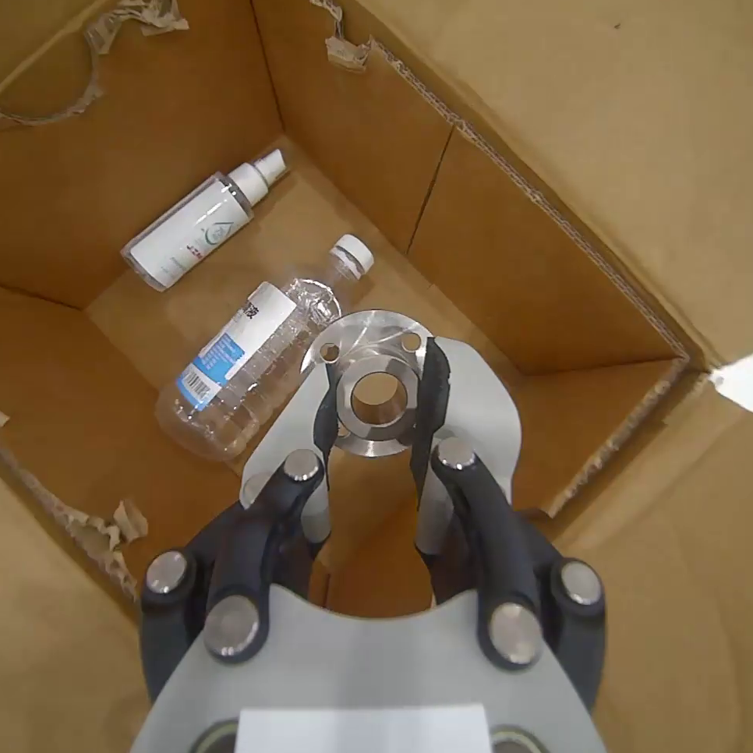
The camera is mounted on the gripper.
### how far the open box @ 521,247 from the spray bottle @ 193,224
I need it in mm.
Just about 226 mm.

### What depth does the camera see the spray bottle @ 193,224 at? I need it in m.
About 0.265 m from the camera.

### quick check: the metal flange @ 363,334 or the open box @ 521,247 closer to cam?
Looks like the metal flange.

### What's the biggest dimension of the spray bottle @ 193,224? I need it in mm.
139 mm end to end.

